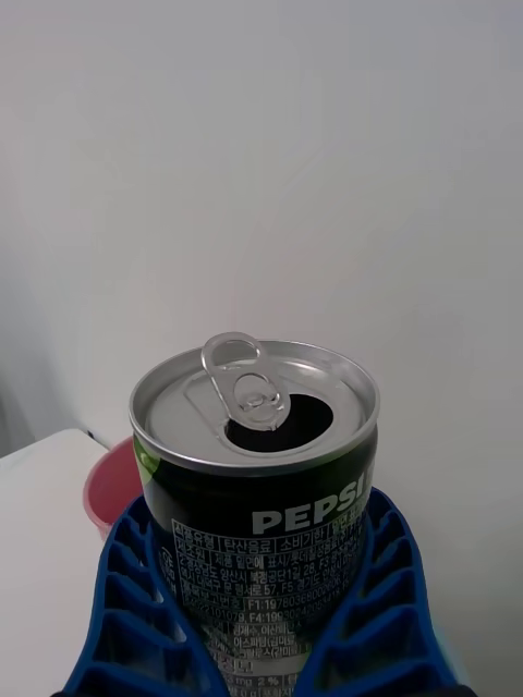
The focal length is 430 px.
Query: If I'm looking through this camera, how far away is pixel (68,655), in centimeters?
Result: 43.9 centimeters.
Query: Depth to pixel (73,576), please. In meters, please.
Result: 0.538 meters.
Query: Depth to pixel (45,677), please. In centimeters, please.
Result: 42.0 centimeters.
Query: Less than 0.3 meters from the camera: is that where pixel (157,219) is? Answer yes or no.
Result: No.
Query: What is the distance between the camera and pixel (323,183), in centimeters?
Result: 28.3 centimeters.
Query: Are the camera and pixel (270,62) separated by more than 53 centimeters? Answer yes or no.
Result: No.
